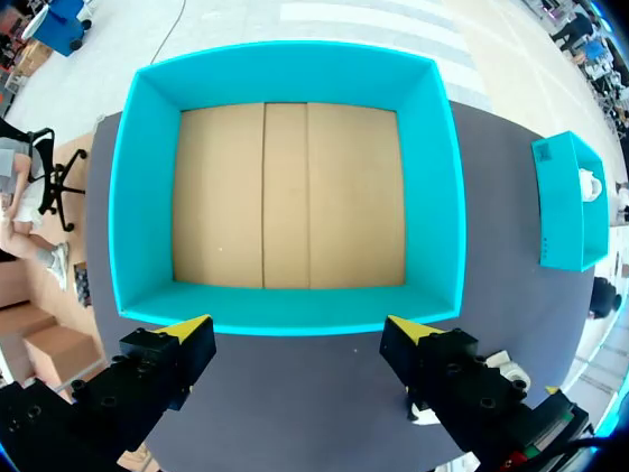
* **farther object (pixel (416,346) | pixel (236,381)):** pixel (236,381)
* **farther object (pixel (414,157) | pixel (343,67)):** pixel (414,157)
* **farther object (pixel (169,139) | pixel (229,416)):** pixel (229,416)
